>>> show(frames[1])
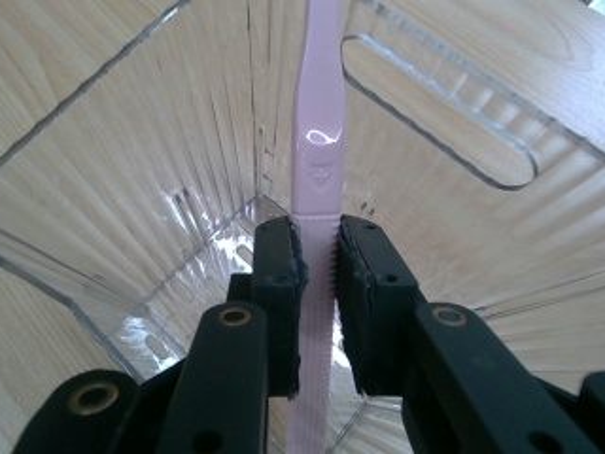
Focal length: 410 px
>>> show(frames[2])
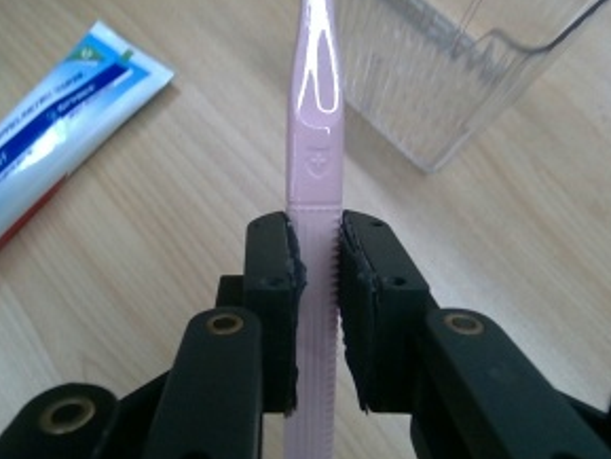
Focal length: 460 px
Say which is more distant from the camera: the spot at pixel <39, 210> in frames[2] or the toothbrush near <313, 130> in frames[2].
The spot at pixel <39, 210> in frames[2]
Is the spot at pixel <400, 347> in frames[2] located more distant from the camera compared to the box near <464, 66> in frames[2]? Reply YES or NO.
NO
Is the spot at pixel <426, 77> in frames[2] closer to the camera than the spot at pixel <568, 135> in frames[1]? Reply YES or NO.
YES
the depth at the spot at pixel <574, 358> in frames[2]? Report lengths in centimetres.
22cm
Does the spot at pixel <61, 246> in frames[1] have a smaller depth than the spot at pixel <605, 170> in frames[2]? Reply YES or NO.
YES
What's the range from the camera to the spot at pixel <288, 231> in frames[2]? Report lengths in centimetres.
9cm
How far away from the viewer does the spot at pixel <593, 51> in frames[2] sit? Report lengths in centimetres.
26cm
